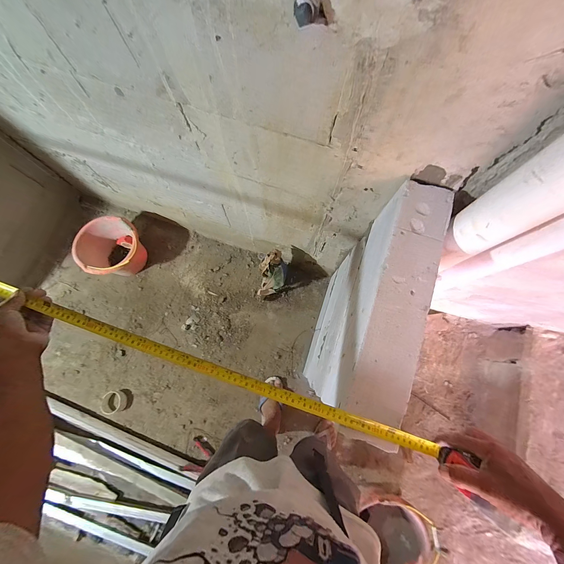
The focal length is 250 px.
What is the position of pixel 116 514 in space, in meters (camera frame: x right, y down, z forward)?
(-0.689, 0.969, 1.026)

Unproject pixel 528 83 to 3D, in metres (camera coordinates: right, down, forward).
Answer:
(0.316, -0.254, 0.315)

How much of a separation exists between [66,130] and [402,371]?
119.7 cm

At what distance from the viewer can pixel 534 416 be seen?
3.065 feet

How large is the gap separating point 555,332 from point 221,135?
4.722 feet

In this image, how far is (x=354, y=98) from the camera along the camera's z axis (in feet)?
1.338

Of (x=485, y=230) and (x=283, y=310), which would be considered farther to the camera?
(x=283, y=310)

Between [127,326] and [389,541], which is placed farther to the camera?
[127,326]

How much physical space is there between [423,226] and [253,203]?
0.565m

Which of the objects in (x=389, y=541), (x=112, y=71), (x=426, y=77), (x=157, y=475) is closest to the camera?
(x=426, y=77)

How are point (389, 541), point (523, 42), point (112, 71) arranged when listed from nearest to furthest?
point (523, 42)
point (112, 71)
point (389, 541)

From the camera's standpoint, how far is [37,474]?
28.7 centimetres

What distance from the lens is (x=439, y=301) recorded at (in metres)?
1.069

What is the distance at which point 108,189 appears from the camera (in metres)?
1.199

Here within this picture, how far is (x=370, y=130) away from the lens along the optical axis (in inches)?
17.64

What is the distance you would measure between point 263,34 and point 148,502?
1.574 meters

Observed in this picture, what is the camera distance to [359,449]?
111.0cm

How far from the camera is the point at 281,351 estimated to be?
1.207m

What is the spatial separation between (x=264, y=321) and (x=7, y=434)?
3.230ft

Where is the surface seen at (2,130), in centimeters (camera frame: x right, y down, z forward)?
(-112.6, -60.9, 99.2)

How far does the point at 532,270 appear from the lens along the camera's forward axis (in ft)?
2.144

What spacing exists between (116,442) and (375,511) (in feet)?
3.767

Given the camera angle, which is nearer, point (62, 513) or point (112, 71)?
point (112, 71)
